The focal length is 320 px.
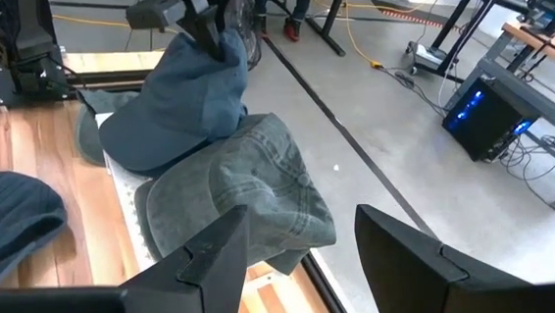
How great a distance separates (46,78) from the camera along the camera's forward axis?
65.7 centimetres

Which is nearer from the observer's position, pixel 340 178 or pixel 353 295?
pixel 353 295

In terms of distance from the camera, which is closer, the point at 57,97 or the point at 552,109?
the point at 57,97

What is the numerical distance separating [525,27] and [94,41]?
3277 millimetres

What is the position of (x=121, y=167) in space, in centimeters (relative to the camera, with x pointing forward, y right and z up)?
(43.6, -21.6, -1.5)

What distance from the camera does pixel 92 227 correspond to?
521 mm

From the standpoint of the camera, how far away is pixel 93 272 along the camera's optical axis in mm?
473

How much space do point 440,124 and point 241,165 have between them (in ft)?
9.470

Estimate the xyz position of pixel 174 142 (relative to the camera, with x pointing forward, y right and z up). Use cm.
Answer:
(42.5, -13.8, 1.8)

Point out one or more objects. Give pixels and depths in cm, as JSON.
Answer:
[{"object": "peak", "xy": [141, 142], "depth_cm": 43.0}]

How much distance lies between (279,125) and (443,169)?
2317mm

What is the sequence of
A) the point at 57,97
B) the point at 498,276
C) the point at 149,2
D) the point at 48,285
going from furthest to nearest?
the point at 57,97 > the point at 48,285 > the point at 149,2 > the point at 498,276

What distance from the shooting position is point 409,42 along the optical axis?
12.971ft

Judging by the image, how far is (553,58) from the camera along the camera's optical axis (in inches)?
88.99

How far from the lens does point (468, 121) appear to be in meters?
2.597

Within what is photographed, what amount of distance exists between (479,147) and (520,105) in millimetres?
404

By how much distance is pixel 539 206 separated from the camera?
2.374 metres

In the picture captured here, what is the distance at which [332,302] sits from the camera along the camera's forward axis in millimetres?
533
